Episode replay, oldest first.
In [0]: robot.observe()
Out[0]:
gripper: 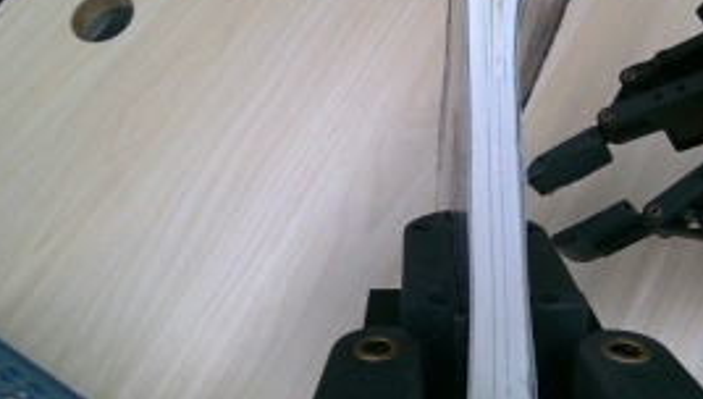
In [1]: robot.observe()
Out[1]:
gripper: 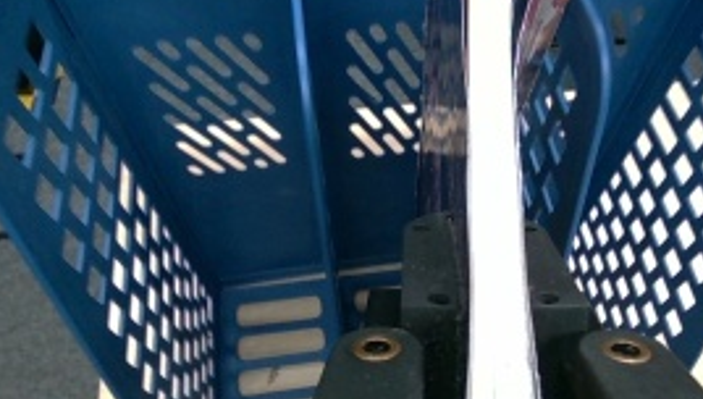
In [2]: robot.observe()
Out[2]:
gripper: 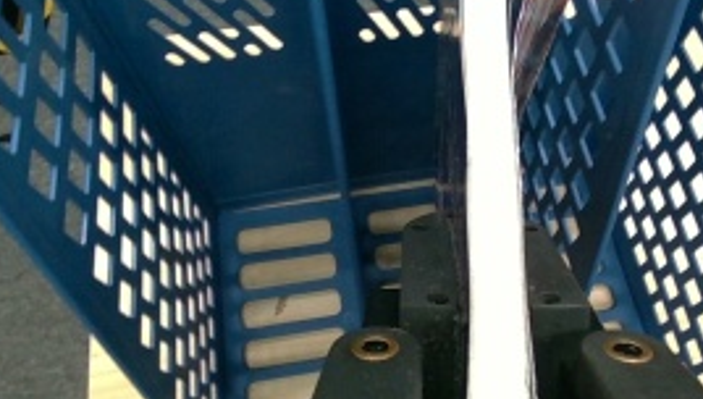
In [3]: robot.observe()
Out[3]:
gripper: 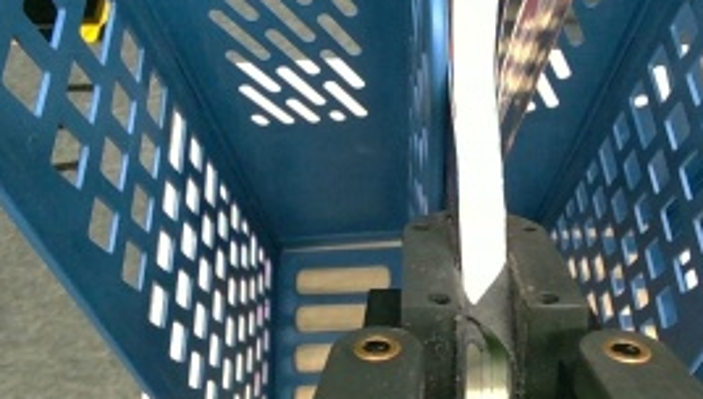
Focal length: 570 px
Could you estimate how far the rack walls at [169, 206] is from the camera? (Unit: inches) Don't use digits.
eight inches
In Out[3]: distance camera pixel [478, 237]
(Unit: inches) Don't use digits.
four inches
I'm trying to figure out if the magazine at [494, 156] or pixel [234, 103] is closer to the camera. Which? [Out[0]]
the magazine at [494, 156]
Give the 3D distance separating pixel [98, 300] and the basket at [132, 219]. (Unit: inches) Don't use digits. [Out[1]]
two inches
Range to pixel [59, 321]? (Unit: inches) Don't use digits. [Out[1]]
forty-two inches
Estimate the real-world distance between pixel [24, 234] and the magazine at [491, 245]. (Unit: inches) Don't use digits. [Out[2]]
five inches
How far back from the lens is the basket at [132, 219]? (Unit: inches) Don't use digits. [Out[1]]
ten inches
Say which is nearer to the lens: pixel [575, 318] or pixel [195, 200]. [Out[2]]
pixel [575, 318]
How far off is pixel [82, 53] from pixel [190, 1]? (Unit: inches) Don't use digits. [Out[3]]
two inches
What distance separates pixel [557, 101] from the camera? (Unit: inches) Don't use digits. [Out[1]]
seven inches
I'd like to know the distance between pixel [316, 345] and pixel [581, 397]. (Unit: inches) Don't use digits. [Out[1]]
thirteen inches
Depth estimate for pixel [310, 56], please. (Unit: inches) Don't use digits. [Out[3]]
eight inches
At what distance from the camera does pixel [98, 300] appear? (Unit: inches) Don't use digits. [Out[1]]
eight inches
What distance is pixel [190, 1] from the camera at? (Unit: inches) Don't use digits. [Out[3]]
eight inches
